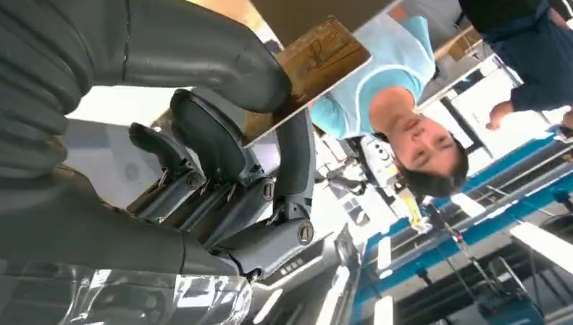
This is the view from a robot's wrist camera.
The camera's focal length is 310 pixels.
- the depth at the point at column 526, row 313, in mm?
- Around 1671 millimeters.
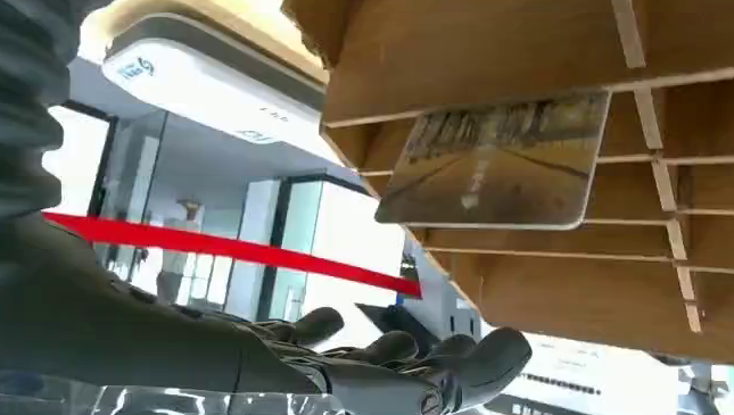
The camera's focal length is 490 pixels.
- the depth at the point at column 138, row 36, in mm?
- Around 245 millimeters.
